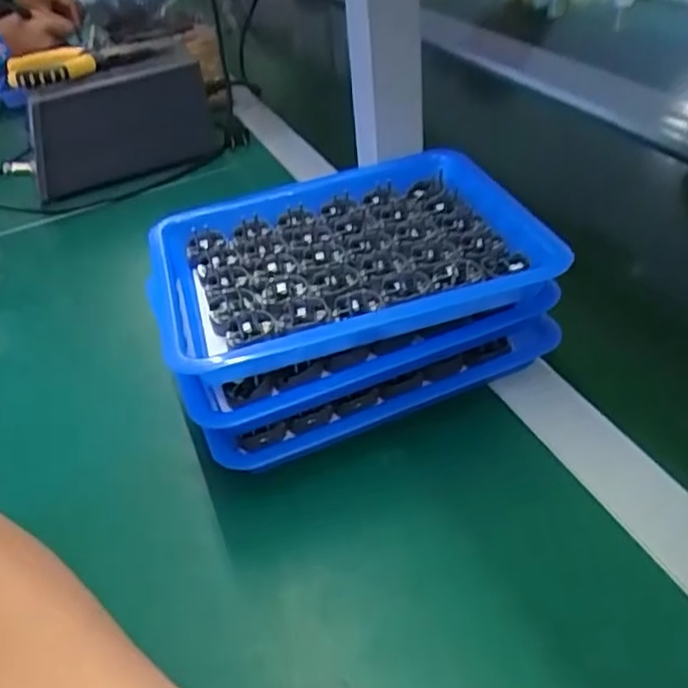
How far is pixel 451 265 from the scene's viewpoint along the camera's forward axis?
15.10 inches

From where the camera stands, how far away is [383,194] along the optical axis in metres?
0.46

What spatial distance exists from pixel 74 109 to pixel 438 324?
51.4cm

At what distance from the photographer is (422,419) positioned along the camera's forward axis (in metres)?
0.40

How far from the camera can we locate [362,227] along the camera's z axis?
429 mm

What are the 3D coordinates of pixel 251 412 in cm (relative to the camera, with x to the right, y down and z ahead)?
(-4.6, 3.4, 34.2)

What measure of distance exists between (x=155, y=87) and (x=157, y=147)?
6.6cm

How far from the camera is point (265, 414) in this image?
1.130ft

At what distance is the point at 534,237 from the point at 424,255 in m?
0.06

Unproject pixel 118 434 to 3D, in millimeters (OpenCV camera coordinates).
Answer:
(-154, 62, 464)

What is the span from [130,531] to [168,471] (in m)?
0.04

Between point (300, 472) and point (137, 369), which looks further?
point (137, 369)

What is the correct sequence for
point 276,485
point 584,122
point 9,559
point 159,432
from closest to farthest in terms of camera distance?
point 9,559 < point 276,485 < point 159,432 < point 584,122

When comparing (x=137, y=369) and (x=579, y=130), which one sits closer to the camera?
(x=137, y=369)

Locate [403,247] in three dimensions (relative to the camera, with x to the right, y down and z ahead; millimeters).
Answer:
(36, -58, 410)

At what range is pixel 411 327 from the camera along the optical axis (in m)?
0.36

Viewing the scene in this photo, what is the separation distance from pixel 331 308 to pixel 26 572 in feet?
0.63

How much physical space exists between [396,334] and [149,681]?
200 mm

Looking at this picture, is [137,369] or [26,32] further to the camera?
[26,32]

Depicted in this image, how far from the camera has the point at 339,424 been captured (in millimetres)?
369

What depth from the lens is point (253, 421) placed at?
13.75 inches

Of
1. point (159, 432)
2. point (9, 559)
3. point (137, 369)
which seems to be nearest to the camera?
point (9, 559)

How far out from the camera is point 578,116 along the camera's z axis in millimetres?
1573
